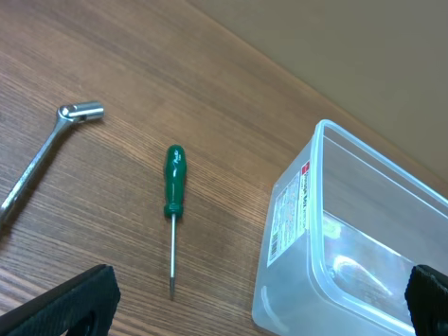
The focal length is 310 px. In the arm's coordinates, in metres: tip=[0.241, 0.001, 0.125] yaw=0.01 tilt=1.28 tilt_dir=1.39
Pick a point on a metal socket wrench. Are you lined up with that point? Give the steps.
Metal socket wrench: pixel (33, 169)
Where the gripper would land, going straight down: below the image
Offset right in the image: about -0.103 m
Offset up in the image: about 0.103 m
Image right, in the arm's axes = (cos(yaw), sin(yaw)) = (cos(0.01), sin(0.01)) = (1.000, 0.010)
Image up, in the arm's axes = (-sin(yaw), cos(yaw)) = (-0.010, 1.000)
Move = offset right * image right + offset up * image up = -0.103 * (1.000, 0.010) + 0.103 * (-0.010, 1.000) = (-0.104, 0.102) m
Target = tip + move = (0.241, 0.001) + (-0.104, 0.102) = (0.137, 0.103) m
Distance to move = sqrt((-0.104)^2 + 0.102^2) = 0.146 m
Lined up (within 0.02 m)? 0.146 >= 0.02, so no
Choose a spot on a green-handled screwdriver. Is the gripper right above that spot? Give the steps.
Green-handled screwdriver: pixel (173, 205)
Where the gripper would land, going straight down: below the image
Offset right in the image: about -0.005 m
Offset up in the image: about 0.112 m
Image right, in the arm's axes = (cos(yaw), sin(yaw)) = (cos(0.01), sin(0.01)) = (1.000, 0.010)
Image up, in the arm's axes = (-sin(yaw), cos(yaw)) = (-0.010, 1.000)
Move = offset right * image right + offset up * image up = -0.005 * (1.000, 0.010) + 0.112 * (-0.010, 1.000) = (-0.006, 0.112) m
Target = tip + move = (0.241, 0.001) + (-0.006, 0.112) = (0.235, 0.113) m
Distance to move = sqrt((-0.006)^2 + 0.112^2) = 0.112 m
Lined up (within 0.02 m)? 0.112 >= 0.02, so no
